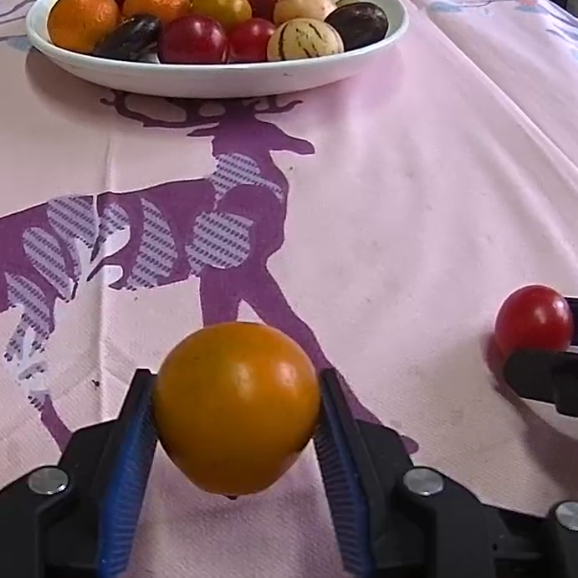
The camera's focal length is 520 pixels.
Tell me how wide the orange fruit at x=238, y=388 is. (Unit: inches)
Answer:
approximately 1.4in
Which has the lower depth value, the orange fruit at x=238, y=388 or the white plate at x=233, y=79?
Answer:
the orange fruit
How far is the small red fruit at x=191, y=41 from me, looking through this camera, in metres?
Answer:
approximately 0.249m
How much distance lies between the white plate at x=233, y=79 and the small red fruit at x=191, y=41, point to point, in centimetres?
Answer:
approximately 3.6cm
